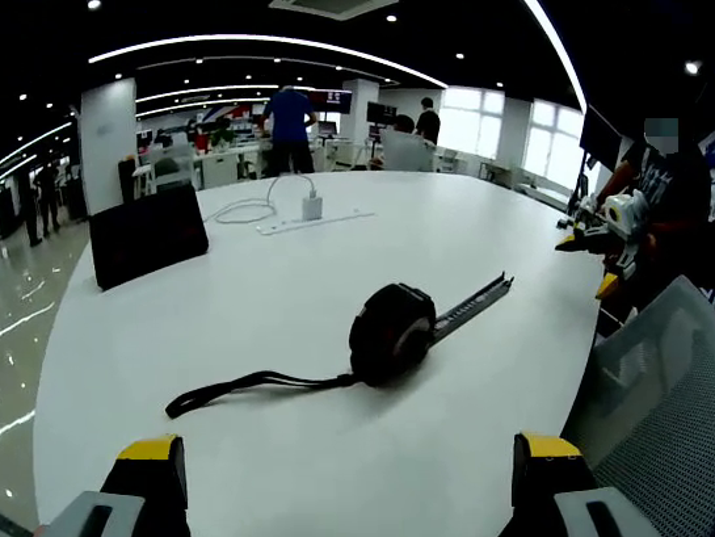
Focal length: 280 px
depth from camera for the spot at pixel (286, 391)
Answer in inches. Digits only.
9.1
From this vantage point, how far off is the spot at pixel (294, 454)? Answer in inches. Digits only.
7.0
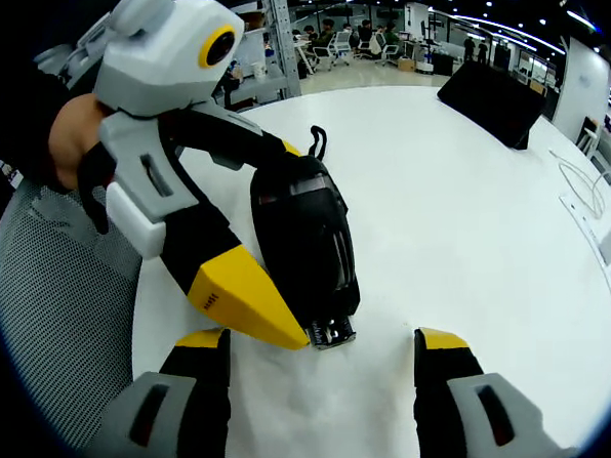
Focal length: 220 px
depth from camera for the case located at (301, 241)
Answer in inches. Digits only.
3.7
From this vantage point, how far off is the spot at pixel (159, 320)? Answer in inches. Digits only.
6.0
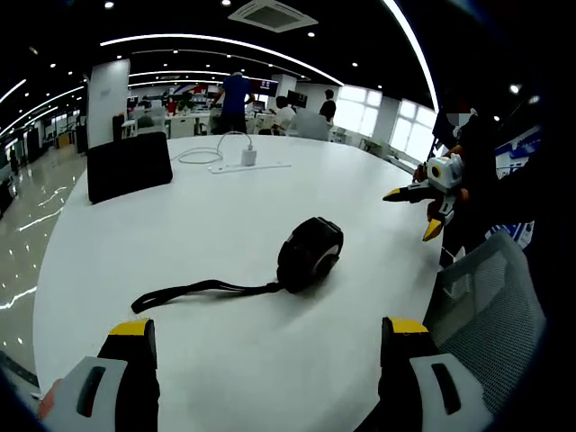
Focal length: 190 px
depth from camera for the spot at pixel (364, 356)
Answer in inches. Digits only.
6.6
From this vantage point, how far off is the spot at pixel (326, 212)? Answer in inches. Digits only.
16.6
